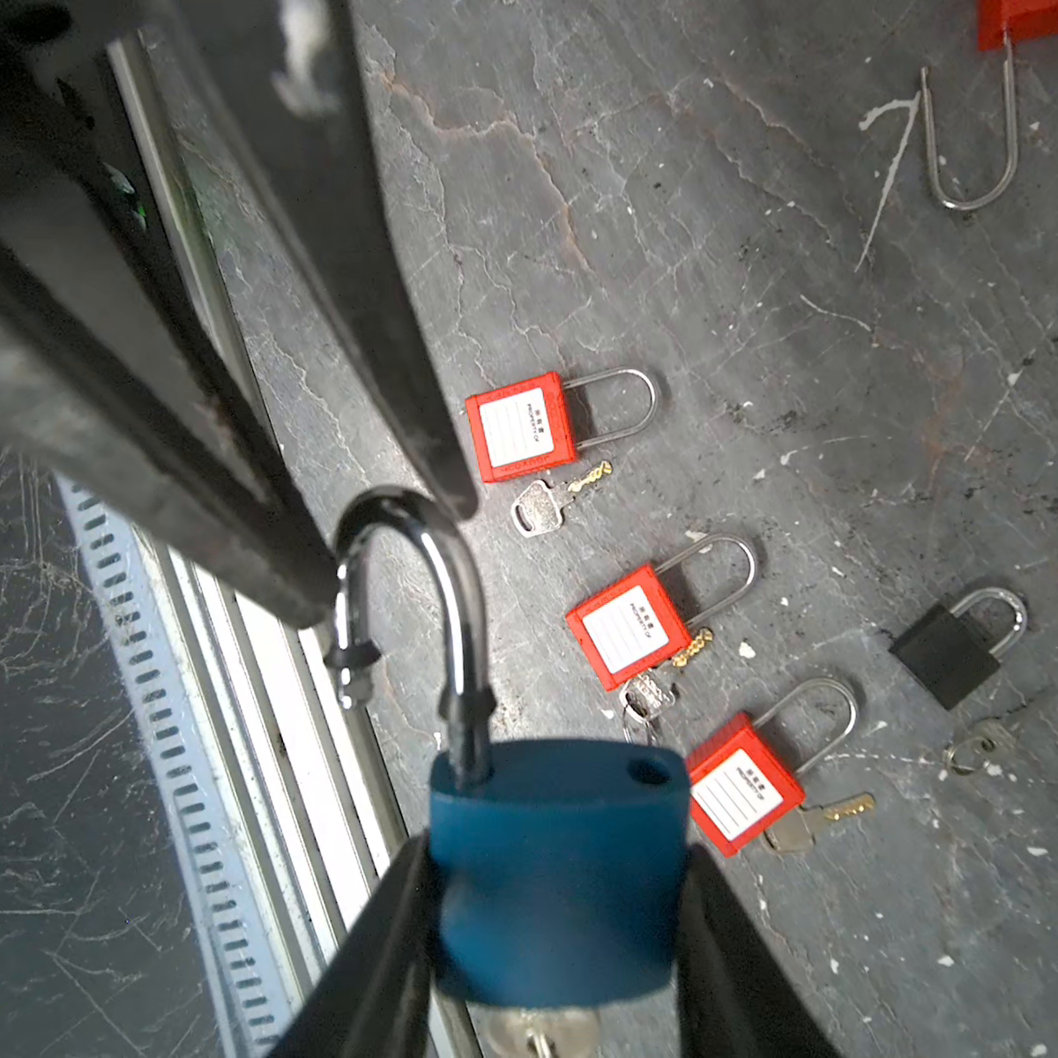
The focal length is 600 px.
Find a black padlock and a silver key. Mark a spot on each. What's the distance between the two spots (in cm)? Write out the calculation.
Black padlock: at (939, 648), depth ≈ 25.0 cm
Silver key: at (804, 821), depth ≈ 27.3 cm
Difference across the image ≈ 9.2 cm
Depth difference = 27.3 − 25.0 = 2.3 cm
Straight-line distance = √(difference across the image² + depth difference²) = √(9.2² + 2.3²) = 9.5 cm
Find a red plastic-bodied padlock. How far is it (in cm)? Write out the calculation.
Location: (628, 626)
Edge pixels: (586, 654), (755, 553)
Size in the image = √((755 − 586)² + (654 − 553)²) = 197 px
Actual size ≈ 8.9 cm
Depth = focal length × actual size ÷ size in the image = 600 × 8.9 ÷ 197 = 27.1 cm
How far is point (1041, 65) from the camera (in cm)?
23.8
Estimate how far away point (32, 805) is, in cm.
36.2
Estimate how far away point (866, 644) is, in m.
0.27
